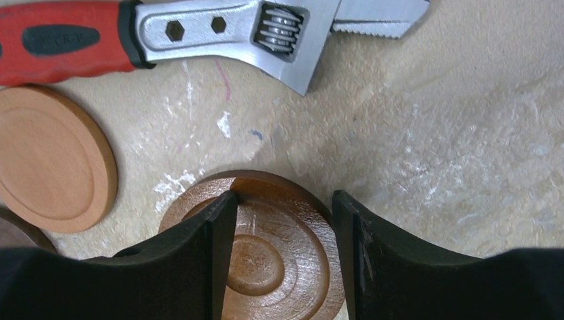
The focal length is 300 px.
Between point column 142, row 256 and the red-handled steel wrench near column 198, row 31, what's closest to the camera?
Point column 142, row 256 sits closer.
